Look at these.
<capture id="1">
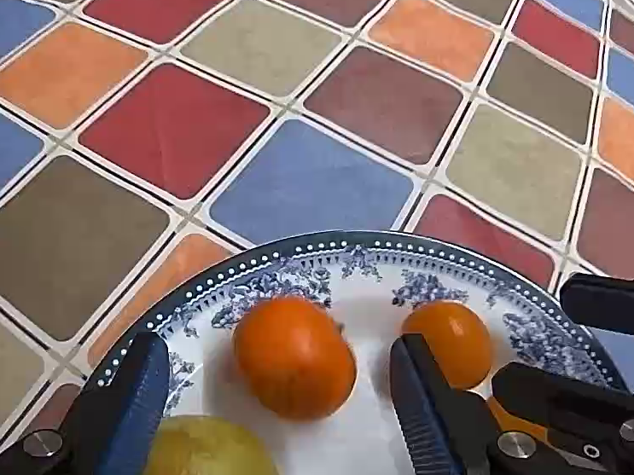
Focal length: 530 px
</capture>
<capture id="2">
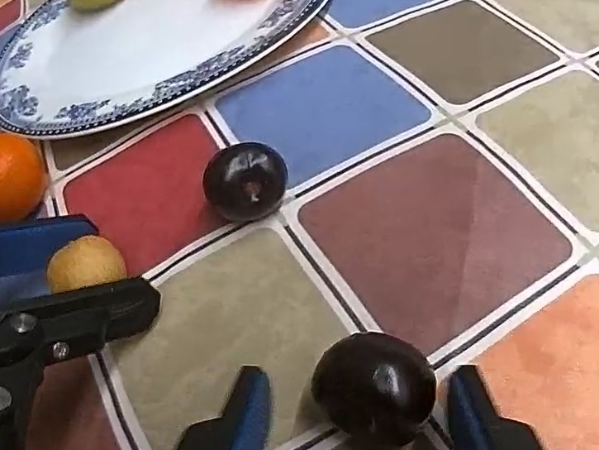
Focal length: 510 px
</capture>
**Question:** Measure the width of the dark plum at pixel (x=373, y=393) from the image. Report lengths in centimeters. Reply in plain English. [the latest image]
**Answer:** roughly 2.9 centimeters

